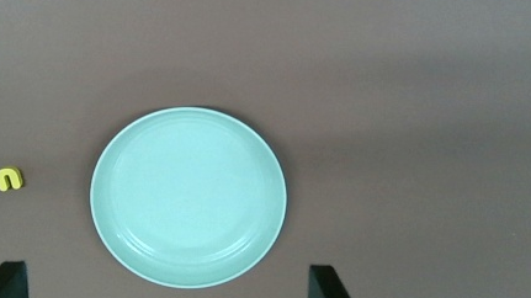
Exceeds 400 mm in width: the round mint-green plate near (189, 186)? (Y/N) N
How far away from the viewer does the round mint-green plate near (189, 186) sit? 50 cm
